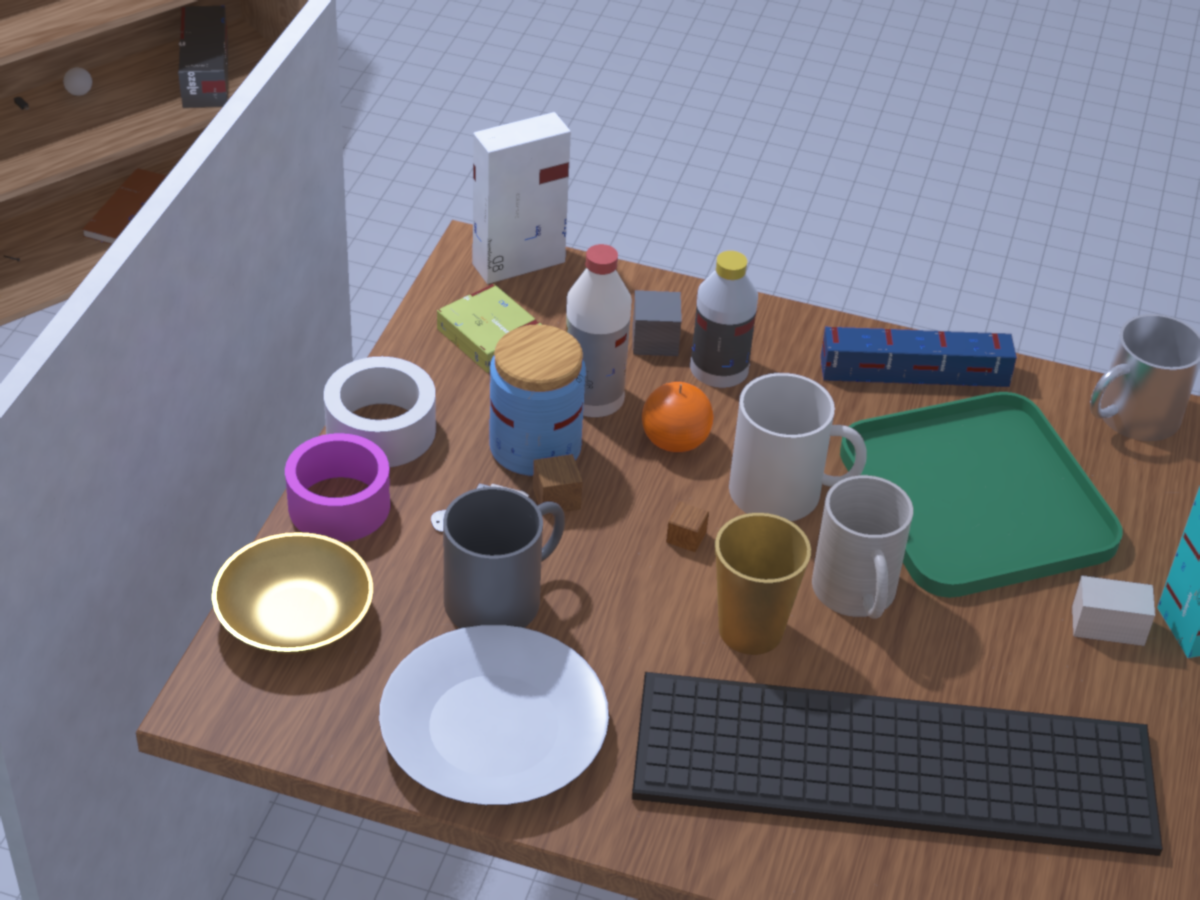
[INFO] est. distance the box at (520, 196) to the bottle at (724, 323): 0.9 feet.
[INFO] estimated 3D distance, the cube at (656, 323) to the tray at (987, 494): 1.2 feet.
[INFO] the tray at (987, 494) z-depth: 6.5 feet.
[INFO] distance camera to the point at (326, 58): 7.0 feet.
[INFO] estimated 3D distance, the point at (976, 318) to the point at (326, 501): 5.6 feet.
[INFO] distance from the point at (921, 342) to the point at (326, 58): 2.2 feet.
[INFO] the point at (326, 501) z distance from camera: 6.1 feet.
